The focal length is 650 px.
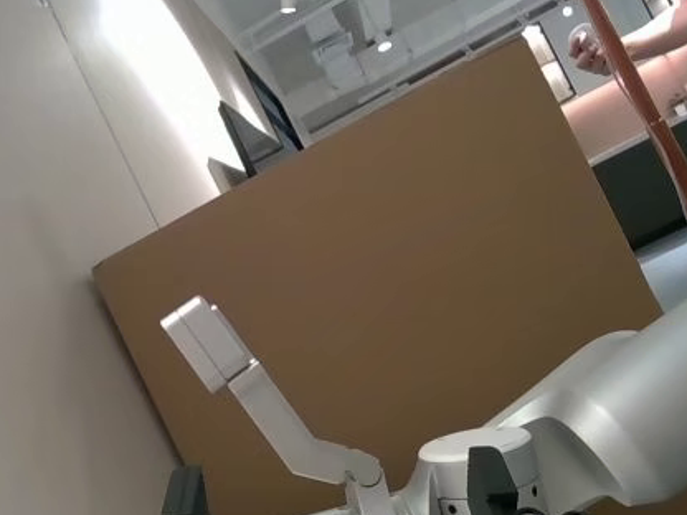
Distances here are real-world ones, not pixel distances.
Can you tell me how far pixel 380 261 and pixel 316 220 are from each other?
0.10 metres

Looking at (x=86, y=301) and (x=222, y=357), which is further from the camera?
(x=86, y=301)

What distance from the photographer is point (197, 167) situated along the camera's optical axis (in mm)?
1993

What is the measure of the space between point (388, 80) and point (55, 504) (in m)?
4.43

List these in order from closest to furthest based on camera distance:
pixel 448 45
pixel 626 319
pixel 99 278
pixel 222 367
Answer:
pixel 222 367, pixel 626 319, pixel 99 278, pixel 448 45

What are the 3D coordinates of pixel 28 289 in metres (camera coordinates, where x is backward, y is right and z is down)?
(-0.867, -0.431, 0.044)

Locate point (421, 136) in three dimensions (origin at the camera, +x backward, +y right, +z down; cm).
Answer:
(-84.7, 10.0, -15.6)

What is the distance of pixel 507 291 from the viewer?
829 millimetres

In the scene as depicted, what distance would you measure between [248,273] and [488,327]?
12.88 inches

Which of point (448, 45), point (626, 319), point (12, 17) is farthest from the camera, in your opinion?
point (448, 45)

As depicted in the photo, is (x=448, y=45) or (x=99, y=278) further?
(x=448, y=45)

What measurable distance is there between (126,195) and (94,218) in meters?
0.22

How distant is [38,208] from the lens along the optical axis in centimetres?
99.8

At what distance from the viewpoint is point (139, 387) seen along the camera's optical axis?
3.414 ft

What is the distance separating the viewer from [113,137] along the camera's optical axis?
1.46m

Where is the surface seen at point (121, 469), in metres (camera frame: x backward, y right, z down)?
(-0.883, -0.309, 0.295)

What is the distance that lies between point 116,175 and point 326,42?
350.7cm

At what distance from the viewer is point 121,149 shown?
1.45 metres

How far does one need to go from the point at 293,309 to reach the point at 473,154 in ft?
1.02

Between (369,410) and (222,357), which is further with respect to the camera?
(369,410)

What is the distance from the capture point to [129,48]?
6.203ft

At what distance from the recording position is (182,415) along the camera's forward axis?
0.93 m

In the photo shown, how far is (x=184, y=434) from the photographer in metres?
0.93
